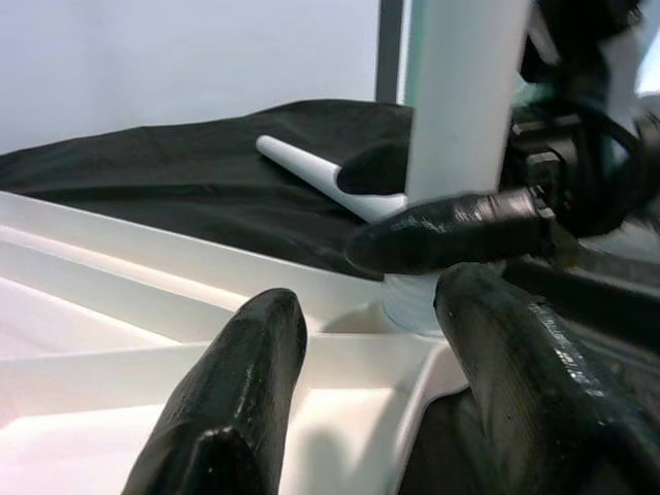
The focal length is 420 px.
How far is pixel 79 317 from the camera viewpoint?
0.227m

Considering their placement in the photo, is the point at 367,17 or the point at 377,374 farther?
the point at 367,17

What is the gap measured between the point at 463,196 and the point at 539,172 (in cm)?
3.6

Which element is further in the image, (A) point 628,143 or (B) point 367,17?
(B) point 367,17

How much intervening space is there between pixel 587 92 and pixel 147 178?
1.344ft

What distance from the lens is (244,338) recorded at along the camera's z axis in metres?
0.072

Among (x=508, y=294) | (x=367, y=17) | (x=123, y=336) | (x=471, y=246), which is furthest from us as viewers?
(x=367, y=17)

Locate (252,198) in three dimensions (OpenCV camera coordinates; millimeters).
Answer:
(-80, -49, 409)

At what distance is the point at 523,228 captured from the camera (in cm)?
15.5

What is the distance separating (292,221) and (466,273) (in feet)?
0.918

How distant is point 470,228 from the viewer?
15.1 centimetres

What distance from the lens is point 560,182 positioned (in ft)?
0.556

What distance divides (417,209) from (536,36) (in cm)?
8.3

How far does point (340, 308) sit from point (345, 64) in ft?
2.361

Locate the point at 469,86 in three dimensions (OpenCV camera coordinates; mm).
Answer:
(49, -59, 150)

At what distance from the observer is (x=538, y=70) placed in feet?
0.562

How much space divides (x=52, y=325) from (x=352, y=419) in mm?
168

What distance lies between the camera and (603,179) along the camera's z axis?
16.9 cm

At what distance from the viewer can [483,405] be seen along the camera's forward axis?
0.079m

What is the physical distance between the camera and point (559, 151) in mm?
167

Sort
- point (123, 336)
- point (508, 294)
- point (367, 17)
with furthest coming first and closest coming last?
point (367, 17)
point (123, 336)
point (508, 294)

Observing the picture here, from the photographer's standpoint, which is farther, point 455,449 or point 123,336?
point 123,336

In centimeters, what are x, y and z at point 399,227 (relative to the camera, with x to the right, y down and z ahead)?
(2.4, -0.8, 15.6)
